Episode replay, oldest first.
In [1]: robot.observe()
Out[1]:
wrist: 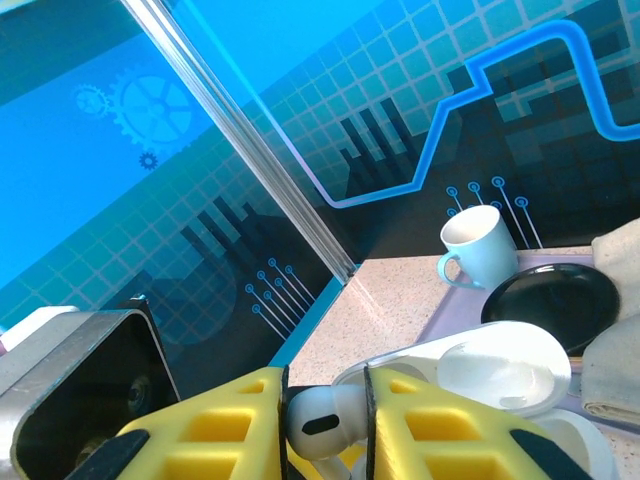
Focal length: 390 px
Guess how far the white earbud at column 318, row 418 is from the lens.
About 8.2 centimetres.
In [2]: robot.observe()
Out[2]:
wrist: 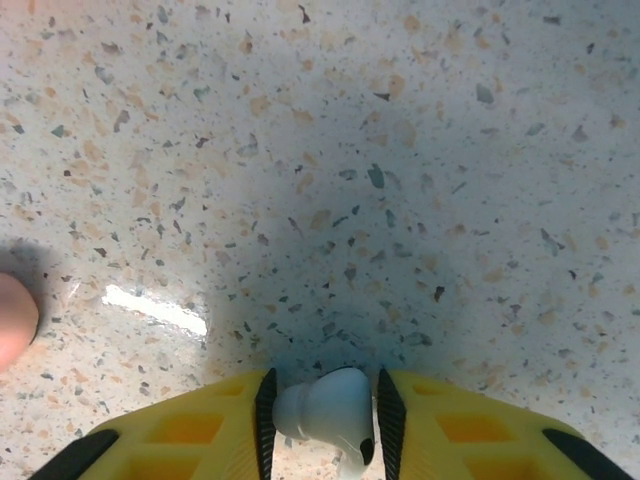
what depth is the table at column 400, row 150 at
About 8.0 centimetres.
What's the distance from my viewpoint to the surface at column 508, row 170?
About 8.1 centimetres.
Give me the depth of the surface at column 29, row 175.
About 8.4 centimetres.
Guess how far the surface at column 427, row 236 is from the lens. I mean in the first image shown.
About 70.2 centimetres.
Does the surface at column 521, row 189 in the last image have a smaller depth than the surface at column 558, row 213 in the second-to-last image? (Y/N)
Y.
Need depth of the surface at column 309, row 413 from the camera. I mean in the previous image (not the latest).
About 8.3 centimetres.
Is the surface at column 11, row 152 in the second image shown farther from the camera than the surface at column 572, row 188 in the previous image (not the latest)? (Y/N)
N.
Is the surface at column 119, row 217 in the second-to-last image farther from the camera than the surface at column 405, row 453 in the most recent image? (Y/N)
Y.
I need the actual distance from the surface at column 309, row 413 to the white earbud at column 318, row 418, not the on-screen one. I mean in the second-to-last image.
About 0.2 centimetres.
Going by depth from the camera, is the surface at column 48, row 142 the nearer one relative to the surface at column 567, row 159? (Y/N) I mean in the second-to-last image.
N.
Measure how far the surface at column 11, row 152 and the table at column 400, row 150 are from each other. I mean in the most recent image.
About 8.3 centimetres.
